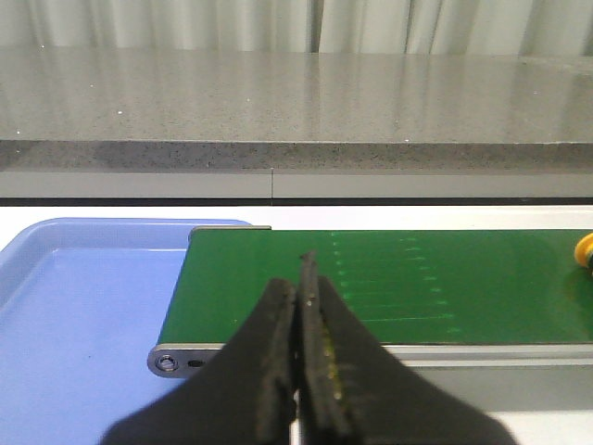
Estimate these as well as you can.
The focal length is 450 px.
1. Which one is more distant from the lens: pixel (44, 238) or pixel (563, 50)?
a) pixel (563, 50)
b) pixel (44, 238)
a
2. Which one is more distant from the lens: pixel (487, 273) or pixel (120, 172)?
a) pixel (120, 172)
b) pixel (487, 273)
a
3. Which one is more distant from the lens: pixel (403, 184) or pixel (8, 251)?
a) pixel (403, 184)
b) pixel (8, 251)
a
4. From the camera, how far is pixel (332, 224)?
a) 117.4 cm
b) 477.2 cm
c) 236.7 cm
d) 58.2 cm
d
